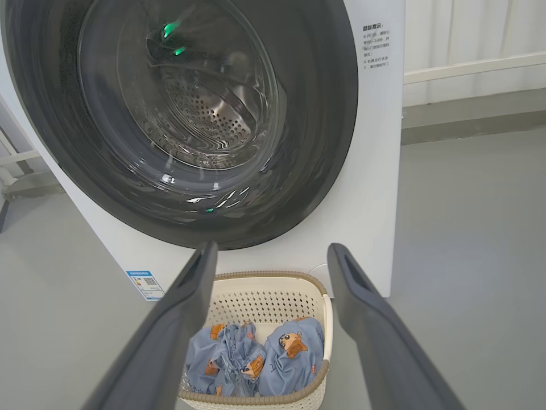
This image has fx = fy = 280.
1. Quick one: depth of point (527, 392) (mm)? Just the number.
407
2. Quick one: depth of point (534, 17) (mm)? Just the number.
939
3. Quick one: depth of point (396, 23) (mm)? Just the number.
305
